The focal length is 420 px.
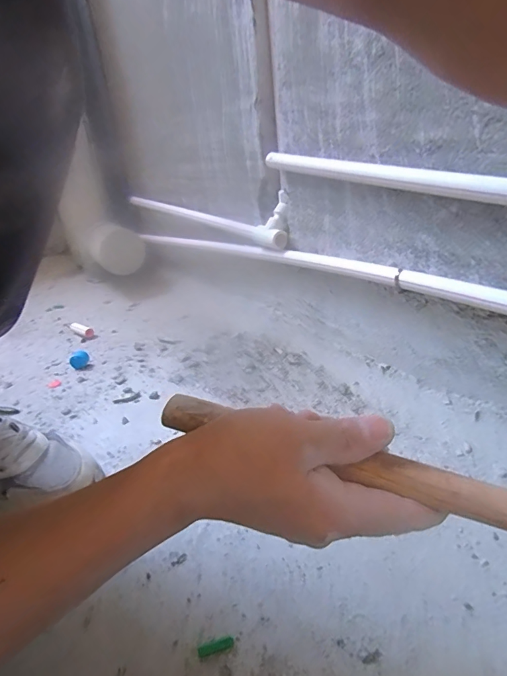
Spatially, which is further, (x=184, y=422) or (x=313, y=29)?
(x=313, y=29)

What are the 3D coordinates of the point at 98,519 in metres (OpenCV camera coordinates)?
(-0.090, 0.105, 0.246)

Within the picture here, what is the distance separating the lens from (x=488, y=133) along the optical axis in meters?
0.353

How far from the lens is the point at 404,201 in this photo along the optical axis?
17.61 inches

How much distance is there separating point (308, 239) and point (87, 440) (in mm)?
405

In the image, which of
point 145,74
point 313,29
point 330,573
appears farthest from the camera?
point 145,74

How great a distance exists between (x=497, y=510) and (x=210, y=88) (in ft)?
2.346

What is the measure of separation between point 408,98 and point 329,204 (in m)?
0.157

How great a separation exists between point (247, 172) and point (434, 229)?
353mm

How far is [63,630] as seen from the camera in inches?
13.23

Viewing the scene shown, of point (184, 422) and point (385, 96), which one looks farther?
point (385, 96)

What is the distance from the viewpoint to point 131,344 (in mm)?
819

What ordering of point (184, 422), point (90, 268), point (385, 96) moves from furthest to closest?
point (90, 268) → point (385, 96) → point (184, 422)

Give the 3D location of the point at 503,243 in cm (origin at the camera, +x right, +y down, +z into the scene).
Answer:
(21.9, -8.3, 37.1)

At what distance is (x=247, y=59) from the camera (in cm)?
58.9

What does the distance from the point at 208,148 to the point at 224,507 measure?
68.5 cm

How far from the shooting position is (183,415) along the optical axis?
292mm

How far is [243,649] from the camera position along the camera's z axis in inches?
12.17

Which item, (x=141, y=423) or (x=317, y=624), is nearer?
(x=317, y=624)

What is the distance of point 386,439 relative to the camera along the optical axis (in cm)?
24.8

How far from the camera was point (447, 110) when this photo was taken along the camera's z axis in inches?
14.79

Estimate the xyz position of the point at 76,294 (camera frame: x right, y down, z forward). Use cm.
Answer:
(-44.9, -11.0, 107.3)

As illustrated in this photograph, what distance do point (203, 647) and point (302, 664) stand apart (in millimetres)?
73
